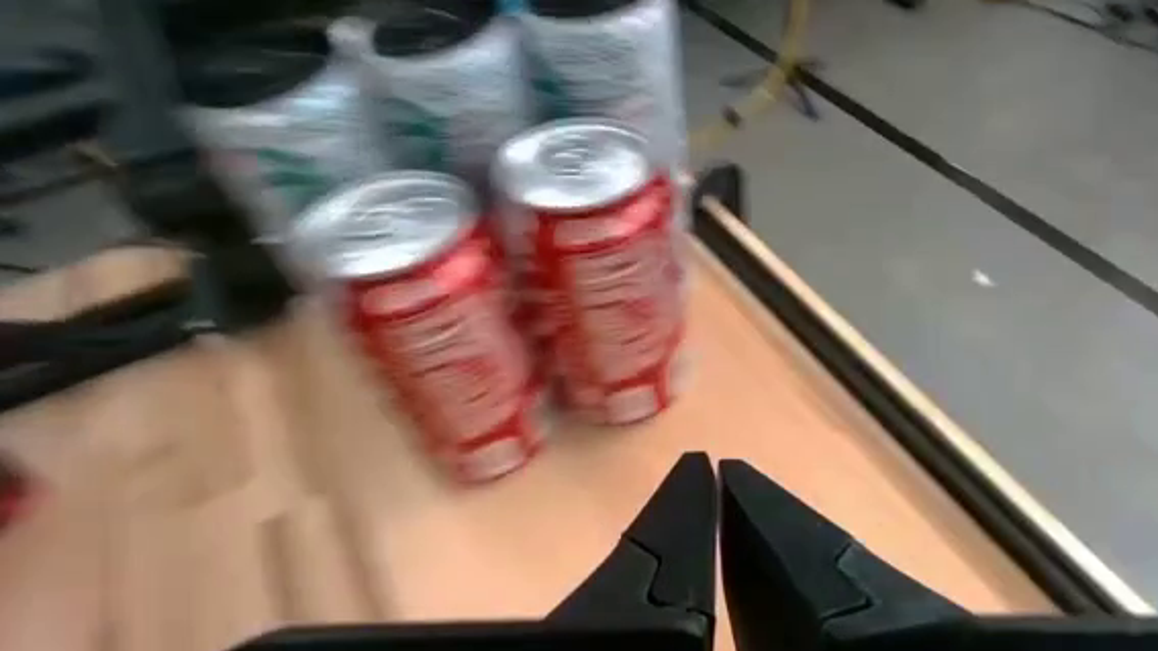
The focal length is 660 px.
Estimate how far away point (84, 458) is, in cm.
49.9
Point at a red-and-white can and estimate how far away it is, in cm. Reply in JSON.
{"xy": [397, 245], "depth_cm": 20.4}
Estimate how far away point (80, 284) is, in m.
0.62
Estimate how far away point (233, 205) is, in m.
0.51
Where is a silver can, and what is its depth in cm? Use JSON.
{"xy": [270, 88], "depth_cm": 20.6}
